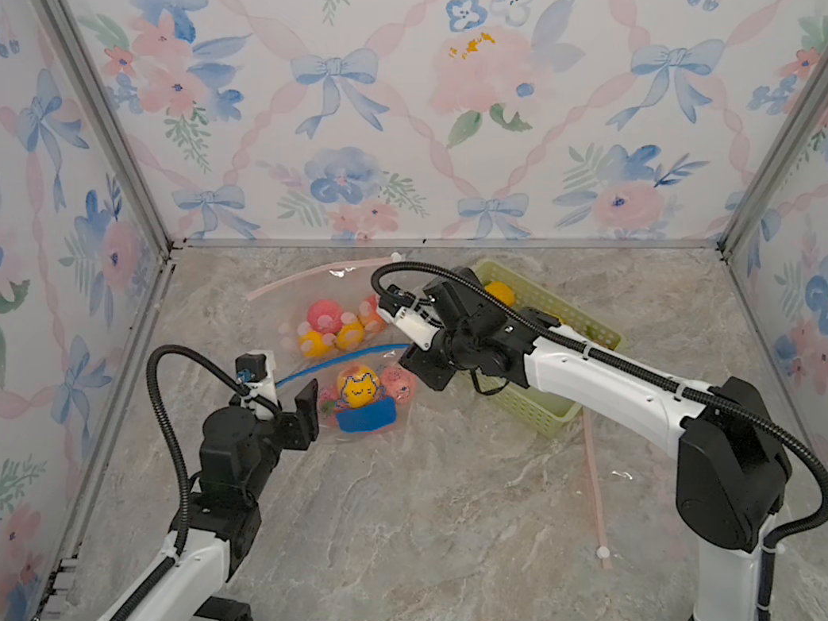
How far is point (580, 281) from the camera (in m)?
1.17
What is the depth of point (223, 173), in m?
1.13
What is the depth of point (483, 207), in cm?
119.9
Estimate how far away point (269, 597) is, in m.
0.81
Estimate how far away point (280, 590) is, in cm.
81.3
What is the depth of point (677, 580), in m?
0.82
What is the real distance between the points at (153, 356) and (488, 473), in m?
0.54
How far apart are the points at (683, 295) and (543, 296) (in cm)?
30.3
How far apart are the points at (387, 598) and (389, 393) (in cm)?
28.4
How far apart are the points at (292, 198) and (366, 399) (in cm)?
47.9
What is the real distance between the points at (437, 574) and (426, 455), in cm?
17.8
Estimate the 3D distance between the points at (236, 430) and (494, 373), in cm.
29.1
